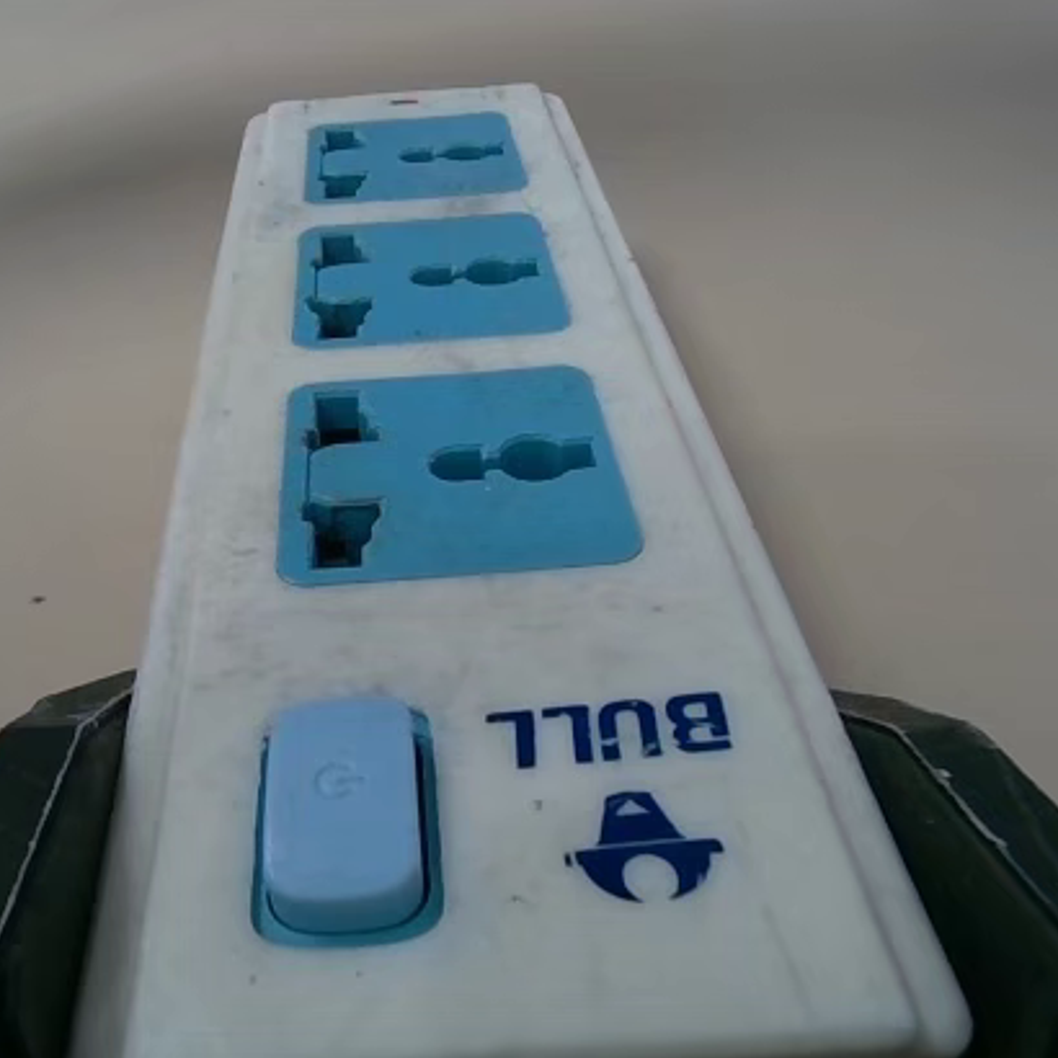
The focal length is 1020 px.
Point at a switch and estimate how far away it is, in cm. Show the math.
Location: (339, 819)
Opposite edges: (334, 701), (346, 931)
Apparent size = sqrt((346 - 334)^2 + (931 - 701)^2) = 230 px
Physical size ≈ 1.6 cm
Depth = focal length * physical size / apparent size = 1020 * 1.6 / 230 = 7.1 cm
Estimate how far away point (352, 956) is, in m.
0.064
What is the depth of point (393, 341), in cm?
11.4
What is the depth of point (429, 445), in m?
0.100
